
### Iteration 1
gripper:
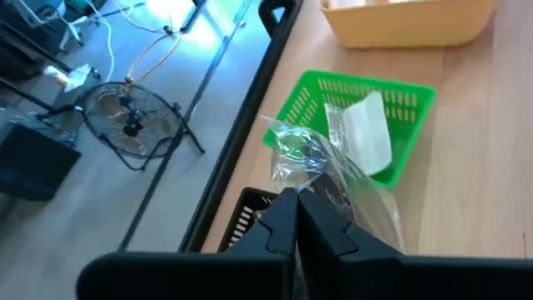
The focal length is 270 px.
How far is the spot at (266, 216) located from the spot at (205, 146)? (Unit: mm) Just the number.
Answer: 1710
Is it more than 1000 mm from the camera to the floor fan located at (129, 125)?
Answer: Yep
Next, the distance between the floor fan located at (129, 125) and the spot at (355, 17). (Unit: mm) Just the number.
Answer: 1506

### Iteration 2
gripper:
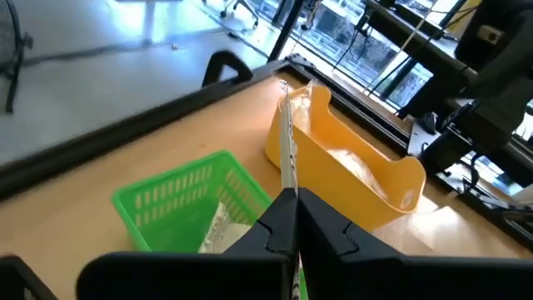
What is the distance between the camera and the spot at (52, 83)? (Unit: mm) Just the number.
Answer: 1397
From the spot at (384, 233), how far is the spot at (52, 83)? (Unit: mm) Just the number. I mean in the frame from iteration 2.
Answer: 1721
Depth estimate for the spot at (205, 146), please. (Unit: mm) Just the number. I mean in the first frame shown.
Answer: 1737
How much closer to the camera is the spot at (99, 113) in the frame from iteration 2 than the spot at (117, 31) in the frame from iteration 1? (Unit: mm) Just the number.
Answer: 2019
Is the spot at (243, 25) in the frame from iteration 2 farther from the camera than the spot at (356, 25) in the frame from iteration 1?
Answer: Yep
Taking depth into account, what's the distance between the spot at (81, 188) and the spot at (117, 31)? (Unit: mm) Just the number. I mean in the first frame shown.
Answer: 2285
